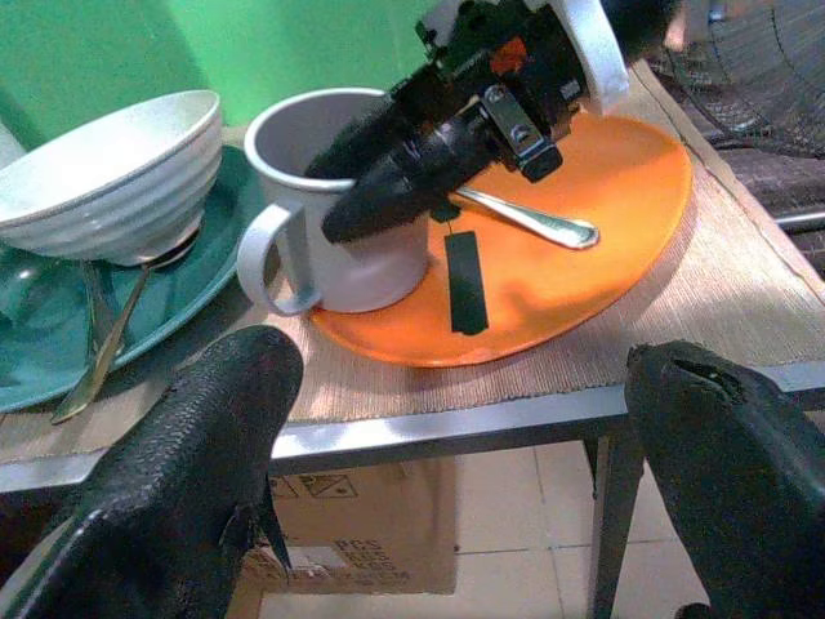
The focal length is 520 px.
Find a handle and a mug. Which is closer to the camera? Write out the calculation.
Handle: pixel (281, 226), depth ~ 21.3 cm
Mug: pixel (368, 274), depth ~ 24.0 cm
Compare the depths: 21.3 < 24.0
Answer: handle
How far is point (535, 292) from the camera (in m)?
0.263
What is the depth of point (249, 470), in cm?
7.7
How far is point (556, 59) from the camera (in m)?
0.163
